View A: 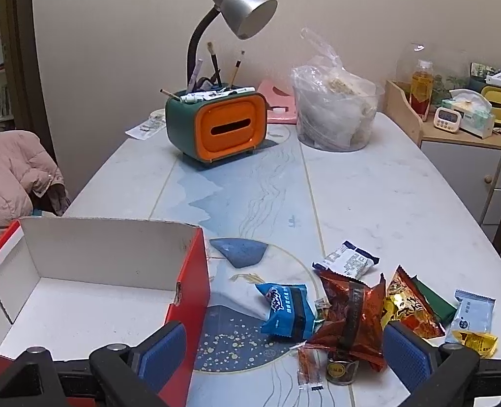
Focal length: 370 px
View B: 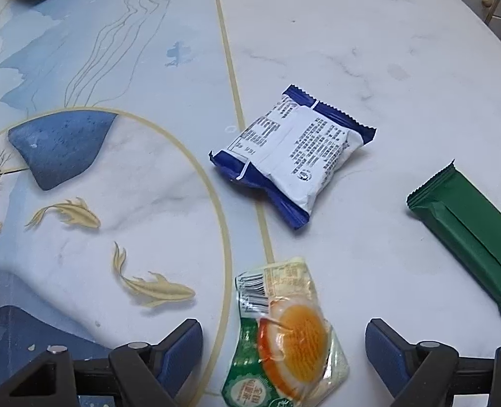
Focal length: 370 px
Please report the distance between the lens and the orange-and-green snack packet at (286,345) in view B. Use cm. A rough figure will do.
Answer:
13 centimeters.
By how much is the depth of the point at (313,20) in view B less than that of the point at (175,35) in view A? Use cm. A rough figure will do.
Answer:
82 centimeters.
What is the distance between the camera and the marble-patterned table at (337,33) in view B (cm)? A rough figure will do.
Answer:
30 centimeters.
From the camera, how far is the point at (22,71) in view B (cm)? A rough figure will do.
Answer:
28 centimeters.
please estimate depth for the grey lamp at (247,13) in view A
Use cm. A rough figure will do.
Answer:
82 centimeters.
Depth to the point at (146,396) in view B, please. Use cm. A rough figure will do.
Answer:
7 centimeters.
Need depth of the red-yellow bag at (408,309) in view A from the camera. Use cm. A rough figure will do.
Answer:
36 centimeters.
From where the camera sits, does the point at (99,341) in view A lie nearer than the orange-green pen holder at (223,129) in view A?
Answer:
Yes.
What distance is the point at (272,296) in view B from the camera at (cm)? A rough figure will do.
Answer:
14 centimeters.
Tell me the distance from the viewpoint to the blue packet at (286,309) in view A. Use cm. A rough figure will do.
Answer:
41 centimeters.
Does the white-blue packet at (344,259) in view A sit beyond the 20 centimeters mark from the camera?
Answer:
Yes.
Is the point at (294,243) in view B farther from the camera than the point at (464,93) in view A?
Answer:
No.
